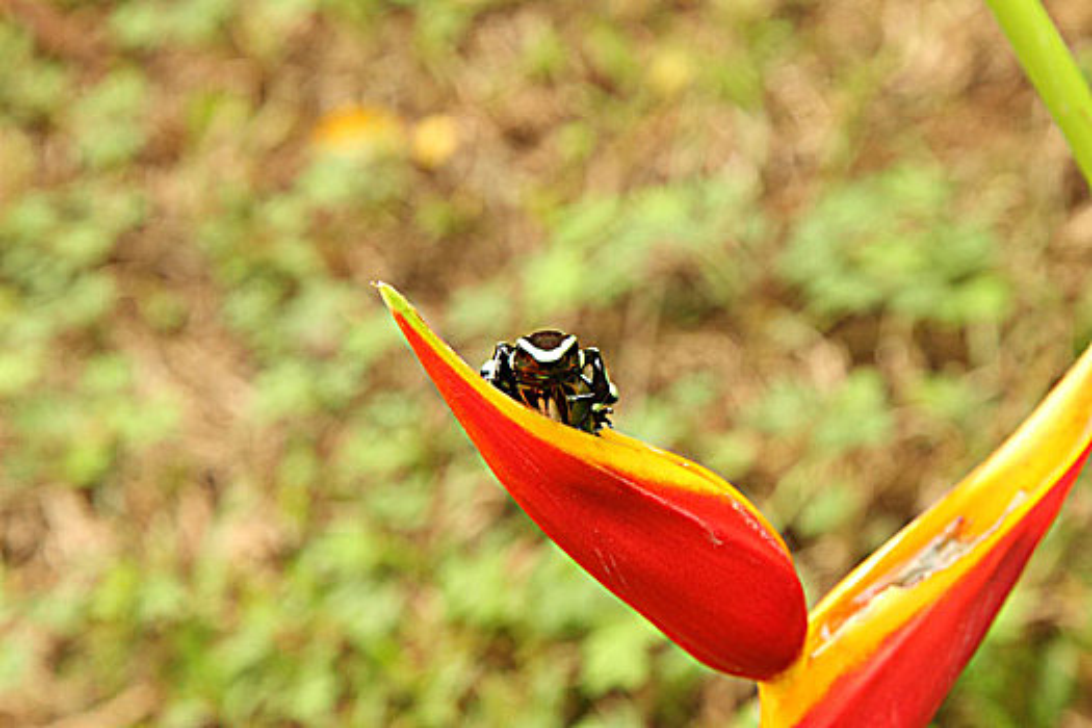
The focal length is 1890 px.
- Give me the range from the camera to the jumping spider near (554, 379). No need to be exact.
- approx. 23 centimeters
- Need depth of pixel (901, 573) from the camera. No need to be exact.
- approx. 26 centimeters
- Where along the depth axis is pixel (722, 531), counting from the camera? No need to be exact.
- approx. 24 centimeters
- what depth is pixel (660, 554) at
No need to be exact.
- approx. 24 centimeters
